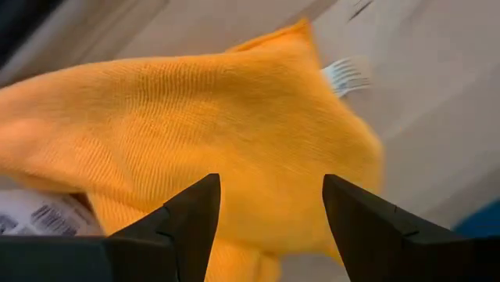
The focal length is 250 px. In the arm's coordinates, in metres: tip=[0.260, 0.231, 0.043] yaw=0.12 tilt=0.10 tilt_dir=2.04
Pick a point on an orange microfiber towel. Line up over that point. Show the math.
Orange microfiber towel: at (234, 134)
Spot straight below the gripper: (271, 155)
Offset right in the picture ~ -0.023 m
Offset up in the picture ~ 0.013 m
Picture right, in the arm's axes = (cos(yaw), sin(yaw)) = (cos(0.12), sin(0.12)) = (0.993, 0.120)
Picture up, in the arm's axes = (-sin(yaw), cos(yaw)) = (-0.120, 0.993)
Move = offset right * picture right + offset up * picture up = -0.023 * (0.993, 0.120) + 0.013 * (-0.120, 0.993) = (-0.024, 0.010) m
Target = tip + move = (0.260, 0.231) + (-0.024, 0.010) = (0.236, 0.241) m
Length of the move = sqrt((-0.024)**2 + 0.010**2) = 0.026 m
Already lined up (within 0.02 m)? 0.026 >= 0.02, so no
